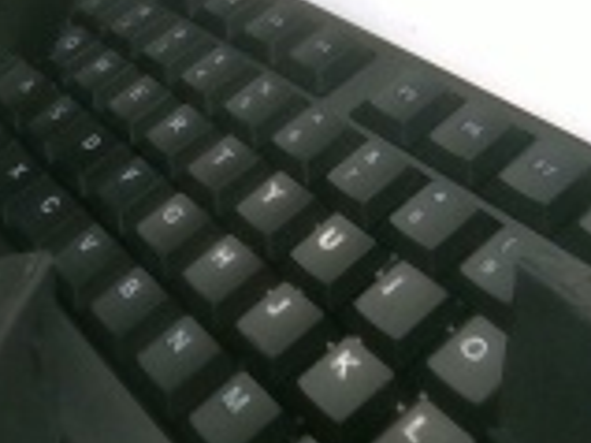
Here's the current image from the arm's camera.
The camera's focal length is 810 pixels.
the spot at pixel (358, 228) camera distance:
17.0 centimeters.
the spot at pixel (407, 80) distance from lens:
19.5 centimeters.
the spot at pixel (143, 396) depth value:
16.2 centimeters.
